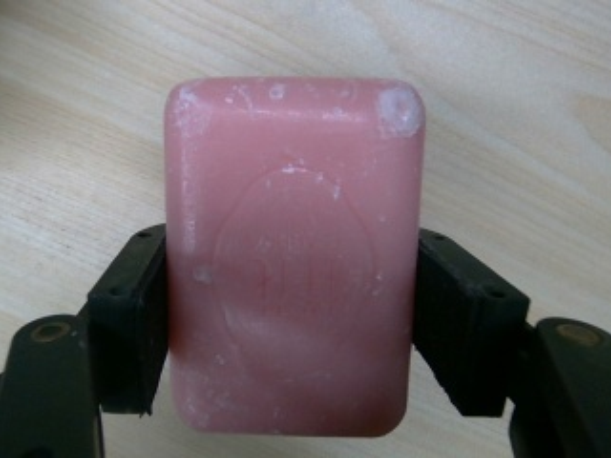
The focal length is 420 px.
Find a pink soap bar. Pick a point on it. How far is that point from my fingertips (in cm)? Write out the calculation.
Where the fingertips would meet: at (282, 252), depth: about 11.2 cm
Pink soap bar: at (293, 149), depth: about 7.5 cm
Ahead = object depth - fingertip depth = 7.5 - 11.2 = -3.7 cm
Right of the fingertips: about -0.1 cm
Down from the fingertips: about -2.1 cm
Straight-line distance = sqrt(ahead^2 + right^2 + down^2) = sqrt((-3.7)^2 + (-0.1)^2 + (-2.1)^2) = 4.3 cm
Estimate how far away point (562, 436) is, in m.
0.053
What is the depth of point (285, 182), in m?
0.076
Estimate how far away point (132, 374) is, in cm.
7.1
